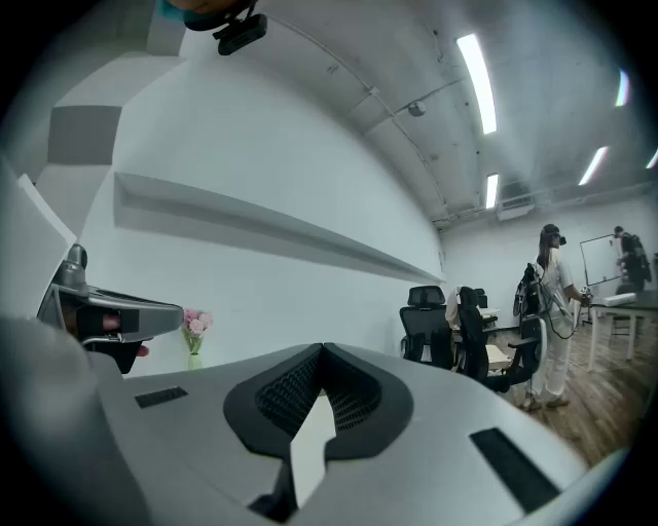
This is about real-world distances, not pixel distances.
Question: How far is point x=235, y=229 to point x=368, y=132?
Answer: around 186.0 cm

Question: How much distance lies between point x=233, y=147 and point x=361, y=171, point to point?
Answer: around 107.6 cm

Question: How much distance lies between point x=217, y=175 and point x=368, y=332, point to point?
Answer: around 134.7 cm

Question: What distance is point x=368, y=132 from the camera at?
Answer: around 146.5 cm

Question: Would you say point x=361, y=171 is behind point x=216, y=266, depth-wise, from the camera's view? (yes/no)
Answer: yes

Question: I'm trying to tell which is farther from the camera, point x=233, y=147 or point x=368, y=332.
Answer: point x=368, y=332

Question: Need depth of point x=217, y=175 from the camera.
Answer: around 47.1 cm

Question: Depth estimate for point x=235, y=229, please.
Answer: around 64.1 cm

